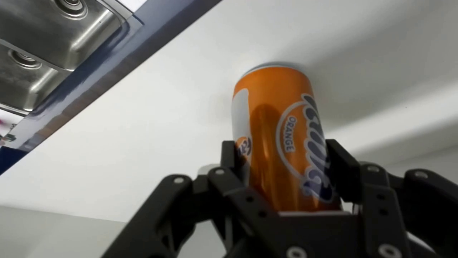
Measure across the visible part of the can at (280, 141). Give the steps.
Physical span ≈ 4.8 cm
Opposite edges: (239, 151), (323, 132)
Span in the image = √((323 − 239)² + (151 − 132)²) = 86 px
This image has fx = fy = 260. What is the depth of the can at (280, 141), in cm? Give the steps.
Depth = focal length × physical span / span in the image = 260 × 4.8 / 86 = 14.5 cm
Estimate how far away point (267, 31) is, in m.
0.15
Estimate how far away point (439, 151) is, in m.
0.32
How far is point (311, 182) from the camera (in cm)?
12.3
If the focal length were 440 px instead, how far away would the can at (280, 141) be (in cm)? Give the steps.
Depth = focal length × physical span / span in the image = 440 × 4.8 / 86 = 24.6 cm
